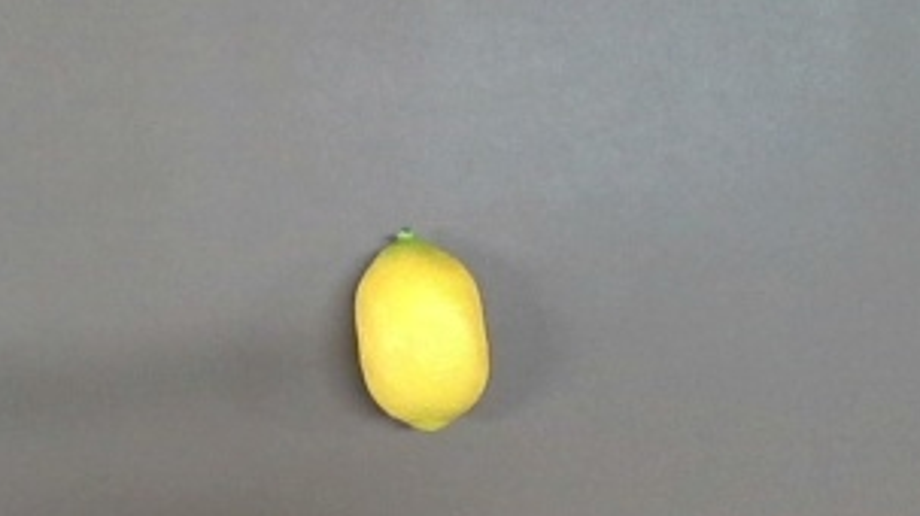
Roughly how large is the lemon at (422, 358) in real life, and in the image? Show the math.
True size ~ 8.8 cm
Edges: (422, 238), (422, 429)
Apparent size = 429 - 238 = 191 px
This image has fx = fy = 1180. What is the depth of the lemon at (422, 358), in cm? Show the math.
Distance from the camera = focal length * true size / apparent size = 1180 * 8.8 / 191 = 54.4 cm
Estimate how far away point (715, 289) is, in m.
0.57
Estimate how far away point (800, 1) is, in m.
0.54
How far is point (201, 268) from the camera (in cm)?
58.1
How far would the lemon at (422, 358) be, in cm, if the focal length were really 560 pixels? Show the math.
Distance from the camera = focal length * true size / apparent size = 560 * 8.8 / 191 = 25.8 cm
